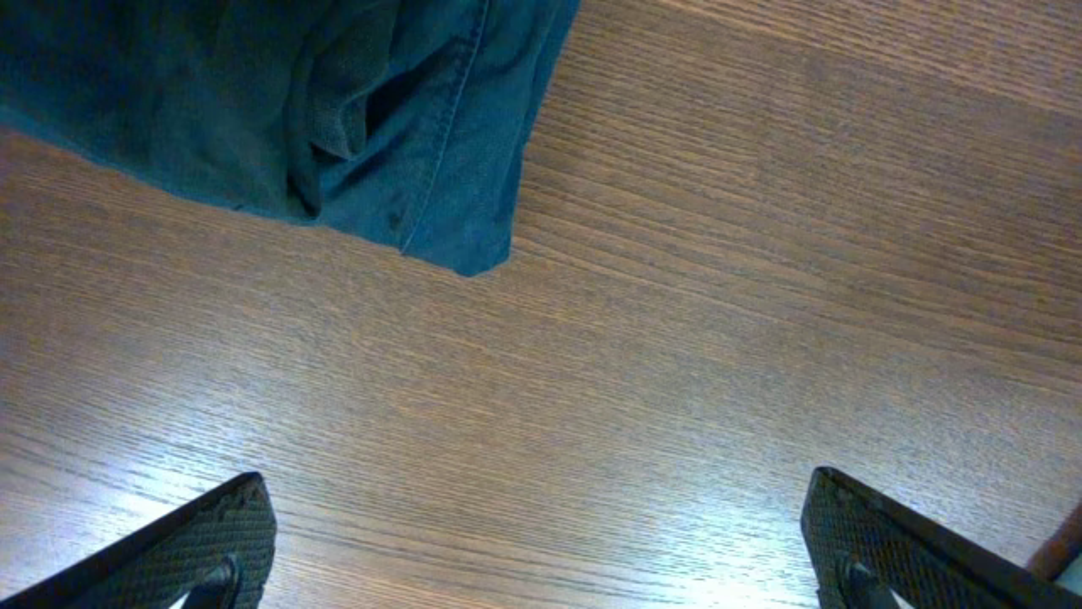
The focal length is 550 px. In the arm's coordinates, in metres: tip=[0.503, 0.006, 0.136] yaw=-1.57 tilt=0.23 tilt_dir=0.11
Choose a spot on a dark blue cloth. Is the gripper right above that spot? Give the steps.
Dark blue cloth: at (332, 112)
Going straight down, the gripper lands at: (549, 310)
Offset right in the image ≈ -0.061 m
Offset up in the image ≈ 0.072 m
Image right, in the arm's axes = (cos(yaw), sin(yaw)) = (cos(-1.57), sin(-1.57)) = (0.001, -1.000)
Image up, in the arm's axes = (-sin(yaw), cos(yaw)) = (1.000, 0.001)
Move = offset right * image right + offset up * image up = -0.061 * (0.001, -1.000) + 0.072 * (1.000, 0.001) = (0.072, 0.061) m
New position = tip + move = (0.503, 0.006) + (0.072, 0.061) = (0.575, 0.067) m
Distance to move = sqrt(0.072^2 + 0.061^2) = 0.094 m
Lined up (within 0.02 m)? 0.094 >= 0.02, so no
